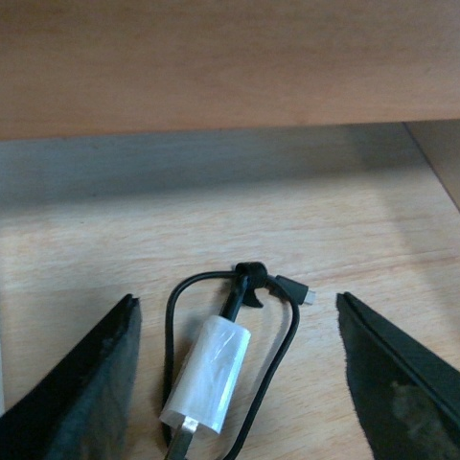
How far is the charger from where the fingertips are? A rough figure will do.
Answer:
approximately 8 centimetres
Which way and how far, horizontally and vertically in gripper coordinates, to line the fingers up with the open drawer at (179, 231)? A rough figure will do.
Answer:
left: 2 centimetres, then down: 6 centimetres
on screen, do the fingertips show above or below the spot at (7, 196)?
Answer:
below
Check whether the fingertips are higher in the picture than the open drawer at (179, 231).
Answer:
no
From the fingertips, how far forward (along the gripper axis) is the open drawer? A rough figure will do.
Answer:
approximately 14 centimetres
